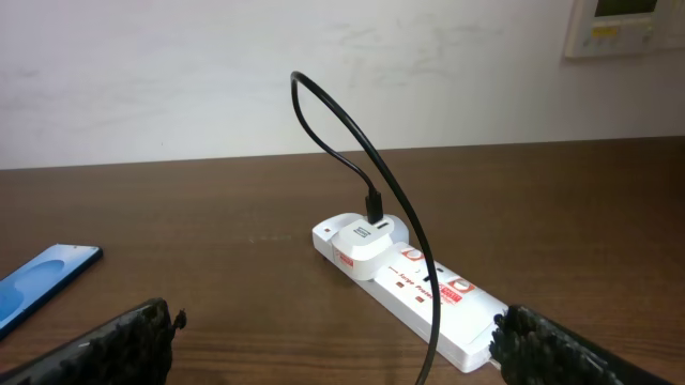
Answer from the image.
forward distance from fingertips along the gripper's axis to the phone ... 209 mm
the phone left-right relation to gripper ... left
